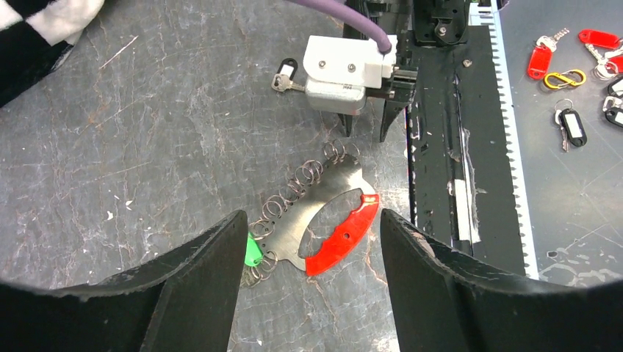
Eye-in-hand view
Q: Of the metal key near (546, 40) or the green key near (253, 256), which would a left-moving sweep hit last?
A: the green key
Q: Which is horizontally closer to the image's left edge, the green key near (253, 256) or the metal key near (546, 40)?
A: the green key
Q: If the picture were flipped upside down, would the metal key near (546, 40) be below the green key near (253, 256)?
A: yes
